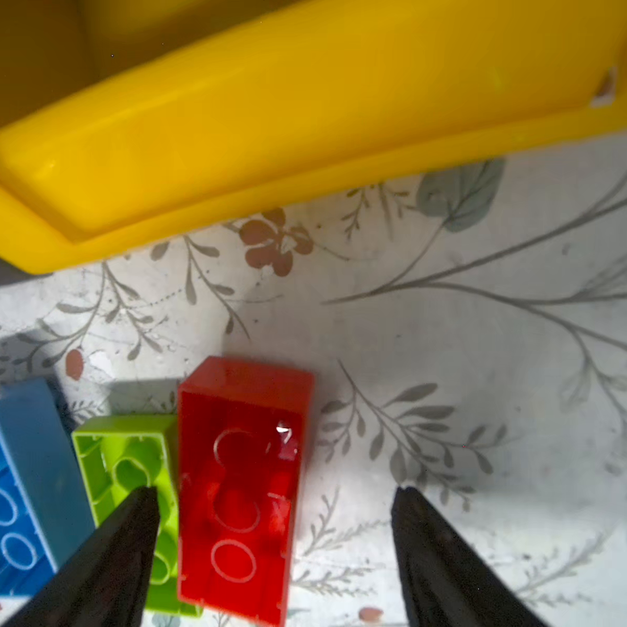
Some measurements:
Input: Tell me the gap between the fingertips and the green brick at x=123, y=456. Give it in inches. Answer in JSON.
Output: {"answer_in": 2.0}
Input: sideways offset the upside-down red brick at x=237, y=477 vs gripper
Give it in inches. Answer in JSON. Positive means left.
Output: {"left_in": 0.4}
